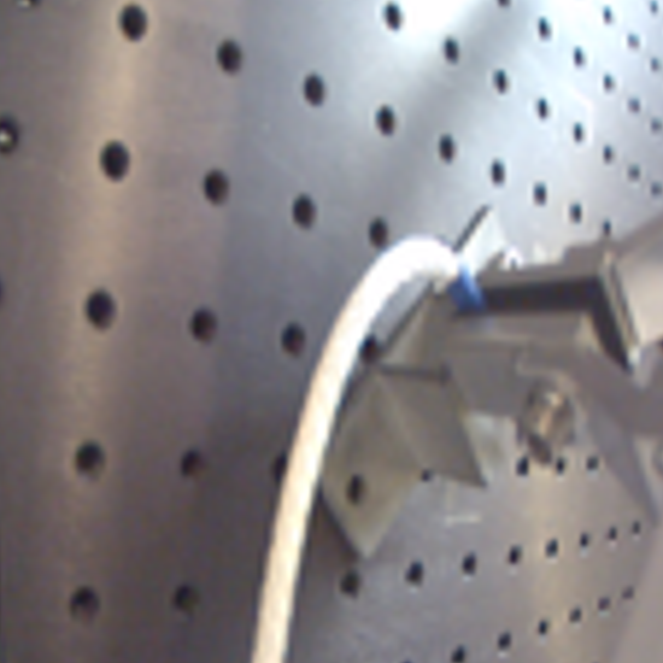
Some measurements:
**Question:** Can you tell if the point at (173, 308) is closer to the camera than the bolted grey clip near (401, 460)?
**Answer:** Yes.

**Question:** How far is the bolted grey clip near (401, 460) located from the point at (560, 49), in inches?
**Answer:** 5.4 in.

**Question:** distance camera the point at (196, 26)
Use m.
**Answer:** 0.136 m.

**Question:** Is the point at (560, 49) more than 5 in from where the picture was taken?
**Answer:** Yes.

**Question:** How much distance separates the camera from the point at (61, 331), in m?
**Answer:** 0.121 m.

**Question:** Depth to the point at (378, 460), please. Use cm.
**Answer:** 16.7 cm.

